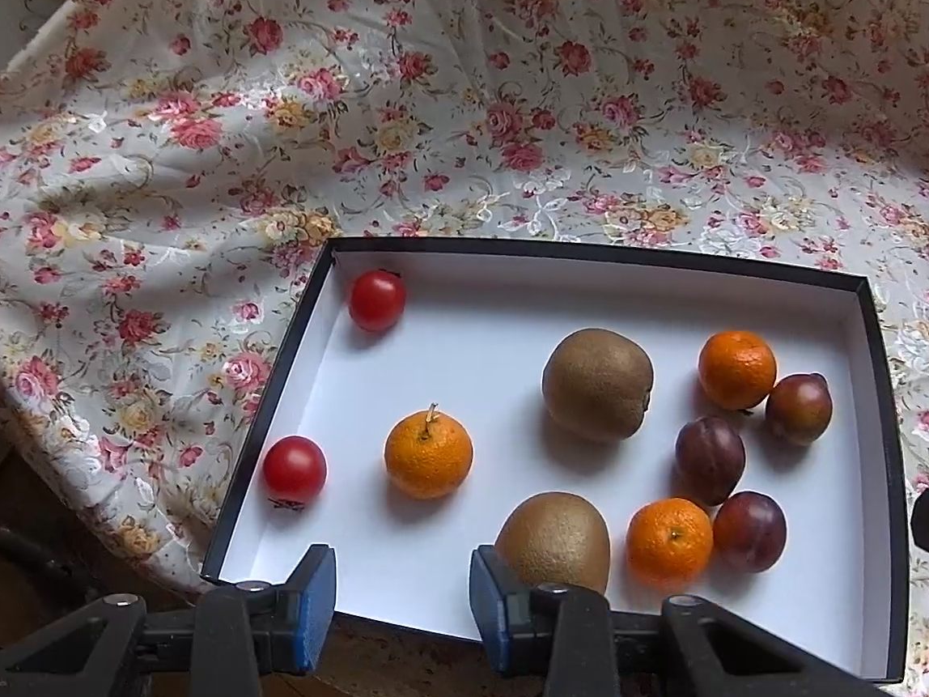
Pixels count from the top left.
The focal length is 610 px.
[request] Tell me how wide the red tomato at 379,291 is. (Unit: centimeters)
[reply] 3.2 centimeters
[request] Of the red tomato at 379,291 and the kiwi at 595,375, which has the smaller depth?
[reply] the kiwi
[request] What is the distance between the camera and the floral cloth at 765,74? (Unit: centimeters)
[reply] 35.6 centimeters
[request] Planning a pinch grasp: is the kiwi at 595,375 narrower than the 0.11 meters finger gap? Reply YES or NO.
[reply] YES
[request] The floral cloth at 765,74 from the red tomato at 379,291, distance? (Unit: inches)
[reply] 14.1 inches
